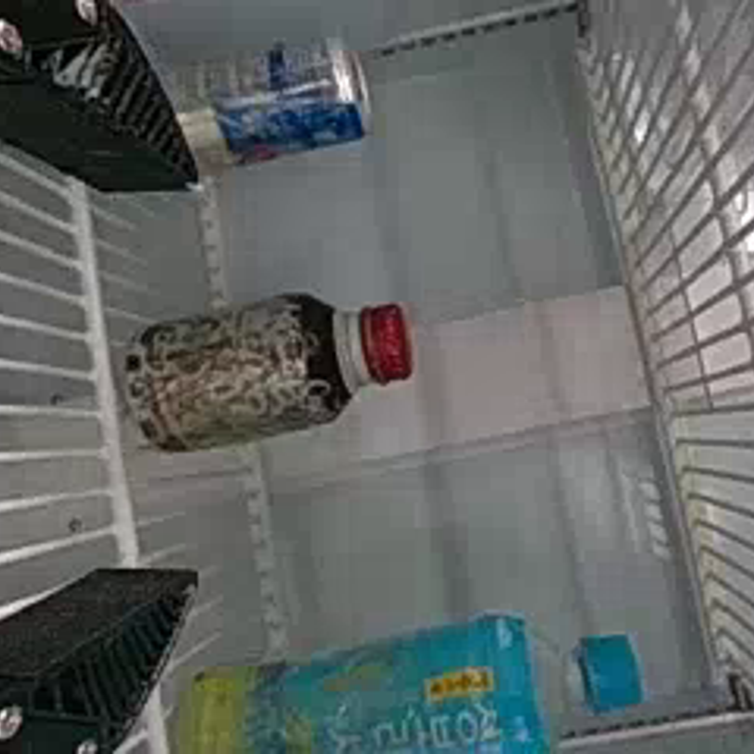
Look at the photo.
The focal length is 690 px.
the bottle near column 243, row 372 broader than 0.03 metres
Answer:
yes
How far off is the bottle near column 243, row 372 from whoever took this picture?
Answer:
0.304 metres
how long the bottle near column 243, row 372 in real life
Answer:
0.129 metres
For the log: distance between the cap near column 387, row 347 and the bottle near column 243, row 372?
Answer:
0.065 metres
